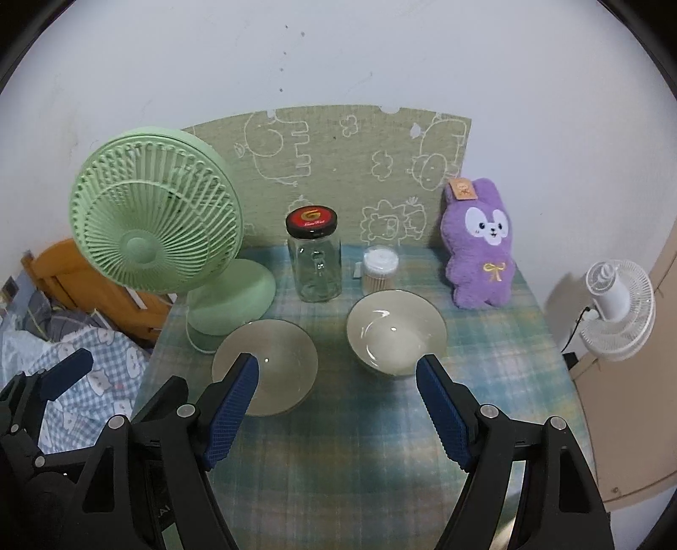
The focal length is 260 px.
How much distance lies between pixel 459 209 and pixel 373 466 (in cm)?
38.9

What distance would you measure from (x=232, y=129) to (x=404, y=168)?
0.293m

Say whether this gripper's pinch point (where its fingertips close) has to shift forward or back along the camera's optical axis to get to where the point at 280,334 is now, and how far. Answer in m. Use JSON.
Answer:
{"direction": "forward", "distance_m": 0.185}

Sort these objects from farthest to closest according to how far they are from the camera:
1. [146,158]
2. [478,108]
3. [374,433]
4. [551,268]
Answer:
1. [551,268]
2. [478,108]
3. [374,433]
4. [146,158]

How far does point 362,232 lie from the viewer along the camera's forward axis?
1.608 feet

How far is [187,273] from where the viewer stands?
0.826ft

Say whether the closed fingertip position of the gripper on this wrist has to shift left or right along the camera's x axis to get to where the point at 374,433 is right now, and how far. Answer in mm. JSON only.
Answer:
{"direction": "right", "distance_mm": 44}

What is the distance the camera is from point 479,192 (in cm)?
37.5

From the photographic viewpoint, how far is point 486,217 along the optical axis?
36.1 centimetres

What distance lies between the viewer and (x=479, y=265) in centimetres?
36.7

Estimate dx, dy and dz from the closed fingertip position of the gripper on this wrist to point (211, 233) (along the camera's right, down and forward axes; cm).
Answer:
(-12.4, -9.2, 10.1)

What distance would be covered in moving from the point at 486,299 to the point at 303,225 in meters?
0.316

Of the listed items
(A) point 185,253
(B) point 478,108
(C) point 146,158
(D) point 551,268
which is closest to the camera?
(C) point 146,158

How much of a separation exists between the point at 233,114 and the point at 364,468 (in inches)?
20.71

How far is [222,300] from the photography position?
403 millimetres

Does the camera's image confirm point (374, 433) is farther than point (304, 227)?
No

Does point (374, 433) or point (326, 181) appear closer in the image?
point (374, 433)

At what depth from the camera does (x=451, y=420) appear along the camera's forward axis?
0.244 ft

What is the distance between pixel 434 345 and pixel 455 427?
24.2 cm

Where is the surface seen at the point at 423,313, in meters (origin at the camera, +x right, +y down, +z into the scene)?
(0.114, 0.032, 0.330)

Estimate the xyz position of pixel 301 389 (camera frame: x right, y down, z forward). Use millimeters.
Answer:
(-39, 107, 264)

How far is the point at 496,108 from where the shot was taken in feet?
0.961

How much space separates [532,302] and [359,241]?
373mm

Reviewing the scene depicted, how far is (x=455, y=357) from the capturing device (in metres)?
0.344

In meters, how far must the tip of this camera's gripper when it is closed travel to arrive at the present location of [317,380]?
0.220

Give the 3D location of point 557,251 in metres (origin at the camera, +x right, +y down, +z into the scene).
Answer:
(0.573, -0.099, 0.494)

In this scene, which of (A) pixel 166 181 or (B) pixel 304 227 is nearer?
(A) pixel 166 181
